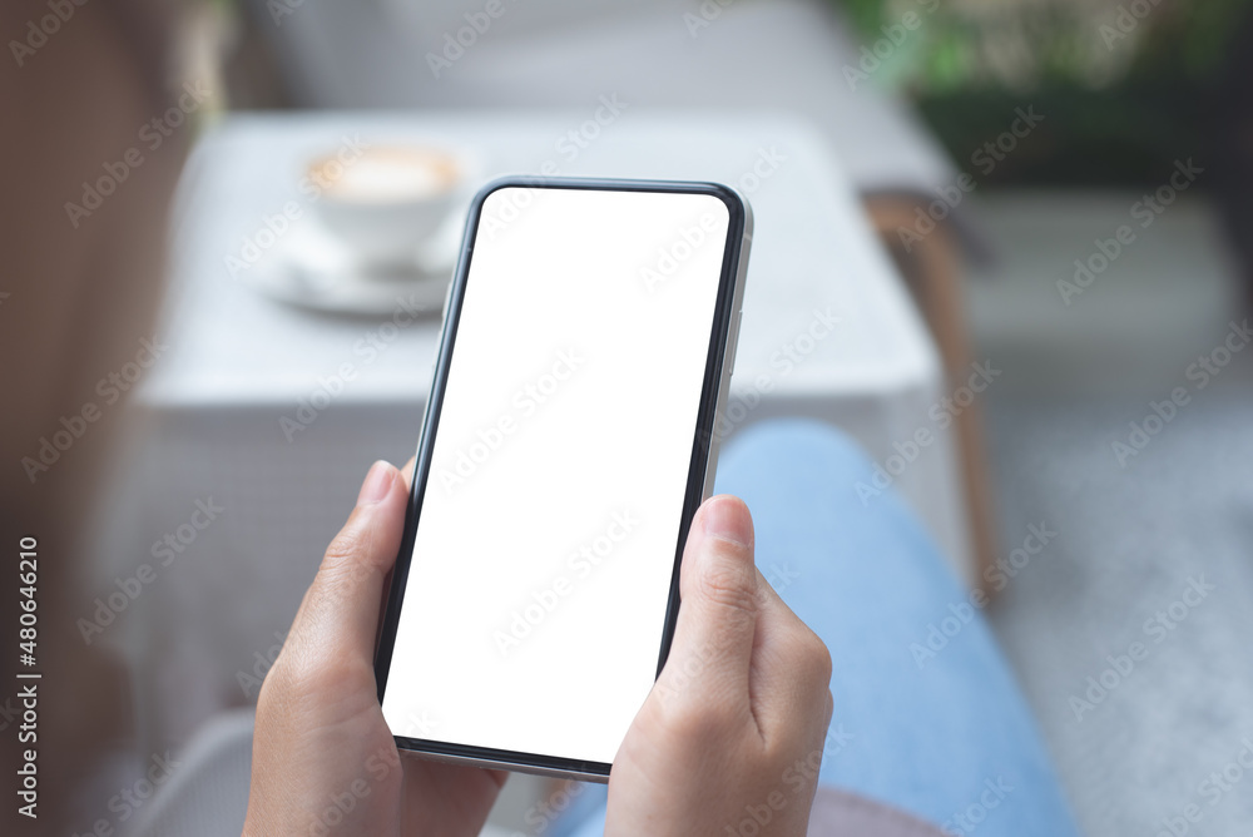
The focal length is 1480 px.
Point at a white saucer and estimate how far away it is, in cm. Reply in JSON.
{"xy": [350, 277], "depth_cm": 95.4}
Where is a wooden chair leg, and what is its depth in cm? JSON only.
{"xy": [952, 346], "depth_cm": 138.3}
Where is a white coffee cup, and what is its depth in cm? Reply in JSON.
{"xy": [387, 199], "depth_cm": 93.1}
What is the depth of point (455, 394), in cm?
58.8
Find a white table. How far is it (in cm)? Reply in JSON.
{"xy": [390, 391], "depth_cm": 85.0}
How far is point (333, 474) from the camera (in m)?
0.861
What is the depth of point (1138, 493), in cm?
151.0
